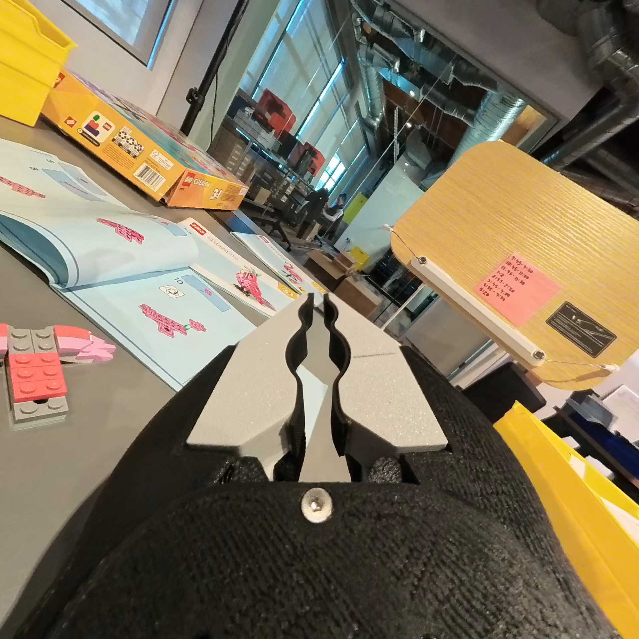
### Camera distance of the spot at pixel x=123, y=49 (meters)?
Approximately 2.340 meters

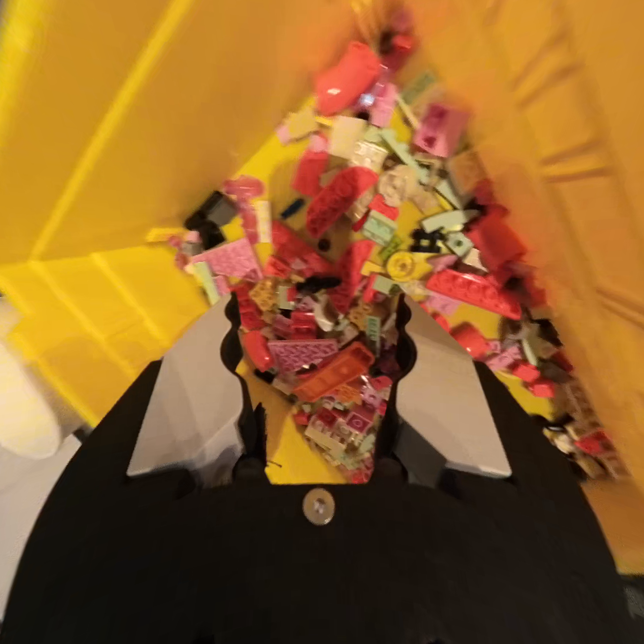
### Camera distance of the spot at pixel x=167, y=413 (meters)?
Approximately 0.071 meters

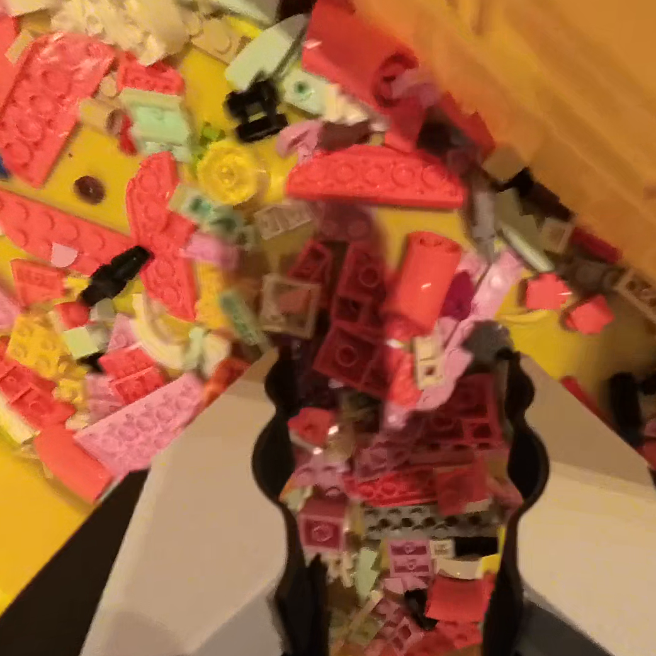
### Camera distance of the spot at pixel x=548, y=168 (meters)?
Approximately 0.119 meters

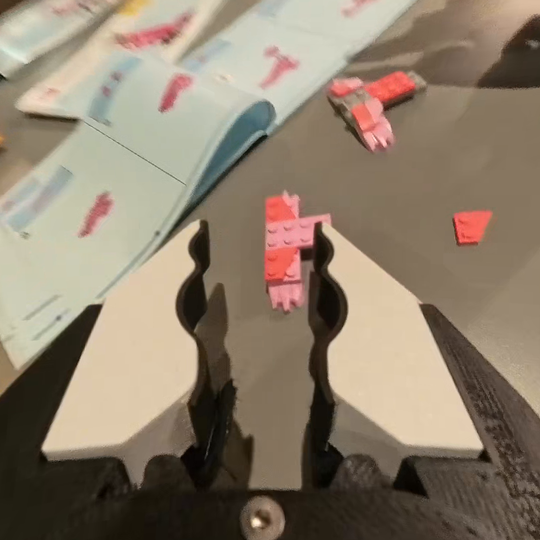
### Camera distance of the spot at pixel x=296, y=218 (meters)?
Approximately 0.188 meters

